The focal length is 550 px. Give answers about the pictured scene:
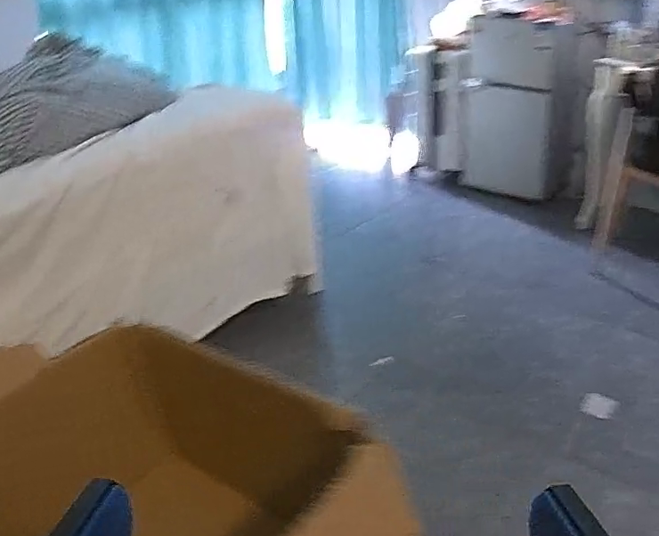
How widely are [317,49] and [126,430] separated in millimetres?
3238

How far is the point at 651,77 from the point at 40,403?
161.3cm

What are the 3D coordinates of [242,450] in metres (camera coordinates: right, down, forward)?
(-0.066, 0.136, 0.393)

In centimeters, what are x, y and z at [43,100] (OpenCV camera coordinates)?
(-71.7, -44.4, 121.5)

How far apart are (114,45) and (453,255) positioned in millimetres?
2009

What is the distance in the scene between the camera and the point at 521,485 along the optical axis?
975 millimetres

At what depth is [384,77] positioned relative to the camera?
305.6 cm

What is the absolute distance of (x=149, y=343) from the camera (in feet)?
1.35

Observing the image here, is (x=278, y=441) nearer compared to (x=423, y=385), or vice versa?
(x=278, y=441)

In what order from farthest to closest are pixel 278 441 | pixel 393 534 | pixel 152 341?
pixel 152 341, pixel 278 441, pixel 393 534

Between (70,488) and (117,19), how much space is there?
2.73 metres

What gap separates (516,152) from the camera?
2.27 metres

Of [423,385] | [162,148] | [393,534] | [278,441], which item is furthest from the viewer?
[423,385]

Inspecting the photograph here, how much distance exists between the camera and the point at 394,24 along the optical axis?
2.87 meters

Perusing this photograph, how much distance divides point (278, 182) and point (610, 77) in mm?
1325

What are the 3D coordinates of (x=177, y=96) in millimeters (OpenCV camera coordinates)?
(-459, -533, 1586)

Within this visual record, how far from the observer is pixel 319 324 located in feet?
5.09

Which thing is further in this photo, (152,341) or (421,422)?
(421,422)

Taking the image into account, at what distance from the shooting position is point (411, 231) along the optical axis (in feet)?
6.84

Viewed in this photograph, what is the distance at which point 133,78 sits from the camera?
1.46 m

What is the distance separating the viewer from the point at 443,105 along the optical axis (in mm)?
2406

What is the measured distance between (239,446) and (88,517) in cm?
31.9

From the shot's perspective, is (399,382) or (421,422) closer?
(421,422)
